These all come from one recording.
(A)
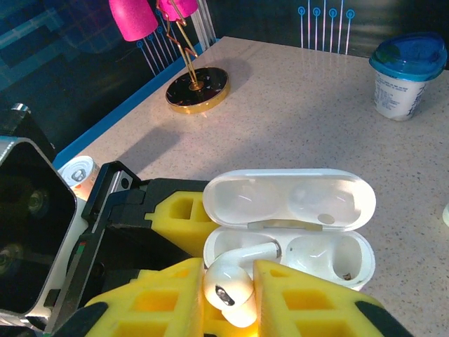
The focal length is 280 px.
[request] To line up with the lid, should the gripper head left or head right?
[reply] Right
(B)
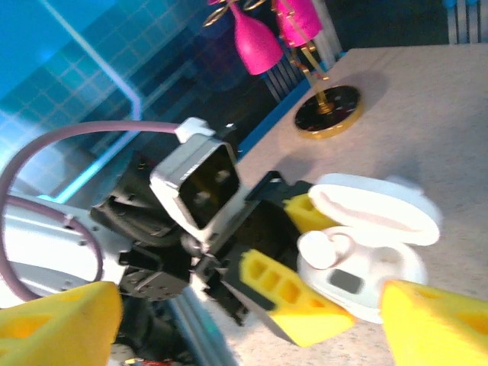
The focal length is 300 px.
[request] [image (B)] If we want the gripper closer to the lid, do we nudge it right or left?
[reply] Right
